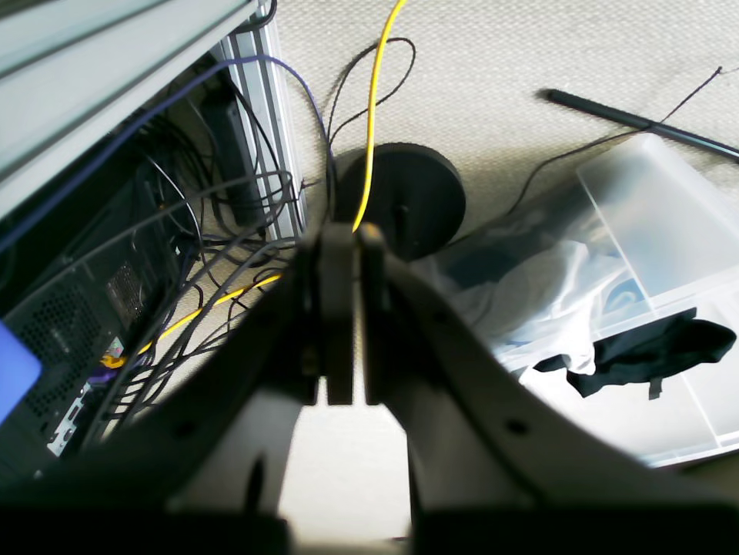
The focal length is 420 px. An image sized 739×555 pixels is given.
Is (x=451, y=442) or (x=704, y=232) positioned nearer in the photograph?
(x=451, y=442)

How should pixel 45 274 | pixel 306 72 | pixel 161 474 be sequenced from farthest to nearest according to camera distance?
pixel 306 72, pixel 45 274, pixel 161 474

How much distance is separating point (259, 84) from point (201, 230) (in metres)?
0.282

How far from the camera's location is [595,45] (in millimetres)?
548

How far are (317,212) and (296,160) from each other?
0.325 feet

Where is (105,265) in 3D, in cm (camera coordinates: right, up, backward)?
(-32.1, 1.5, -49.8)

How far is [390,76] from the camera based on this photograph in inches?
22.55

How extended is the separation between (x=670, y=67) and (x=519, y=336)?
40.5cm

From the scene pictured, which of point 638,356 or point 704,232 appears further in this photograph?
point 638,356

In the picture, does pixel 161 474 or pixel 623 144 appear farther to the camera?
pixel 623 144

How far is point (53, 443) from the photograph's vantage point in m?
0.429

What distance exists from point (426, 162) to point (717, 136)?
42.4cm

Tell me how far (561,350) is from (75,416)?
588 mm

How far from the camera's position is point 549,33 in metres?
0.539

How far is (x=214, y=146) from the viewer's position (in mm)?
587

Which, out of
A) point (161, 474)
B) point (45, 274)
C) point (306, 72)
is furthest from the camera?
point (306, 72)

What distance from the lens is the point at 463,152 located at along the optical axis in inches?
25.47

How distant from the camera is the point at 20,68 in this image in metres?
0.164

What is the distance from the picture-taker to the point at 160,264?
62.7cm

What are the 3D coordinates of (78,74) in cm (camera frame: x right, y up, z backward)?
(-14.2, 9.9, -19.9)

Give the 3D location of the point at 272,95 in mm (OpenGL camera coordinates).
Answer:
(-131, 242, -558)

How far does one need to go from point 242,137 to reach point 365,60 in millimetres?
196

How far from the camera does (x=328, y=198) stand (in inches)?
27.40
